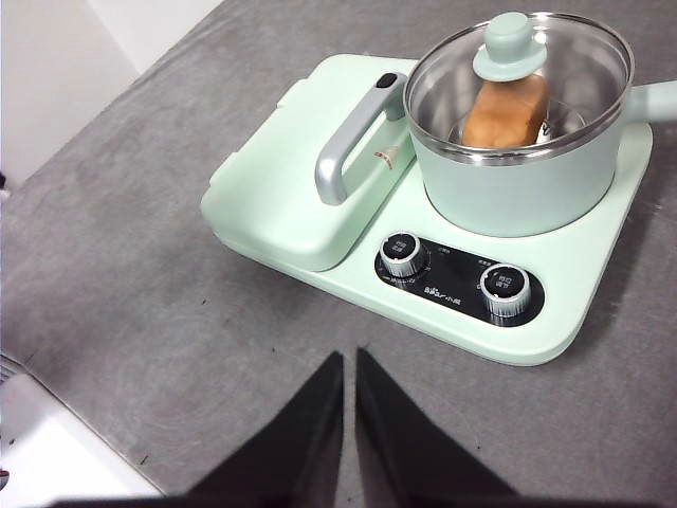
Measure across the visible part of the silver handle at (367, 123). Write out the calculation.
Physical span ≈ 13.6 cm
Endpoints: (319, 195), (402, 74)
Span in pixels = √((402 - 319)² + (195 - 74)²) = 147 px
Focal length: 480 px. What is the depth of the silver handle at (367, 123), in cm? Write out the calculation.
Depth = focal length · physical span / span in pixels = 480 · 13.6 / 147 = 44.4 cm
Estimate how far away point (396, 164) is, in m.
0.442
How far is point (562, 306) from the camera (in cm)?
33.3
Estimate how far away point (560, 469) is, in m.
0.324
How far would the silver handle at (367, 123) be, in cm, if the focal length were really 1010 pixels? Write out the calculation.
Depth = focal length · physical span / span in pixels = 1010 · 13.6 / 147 = 93.4 cm
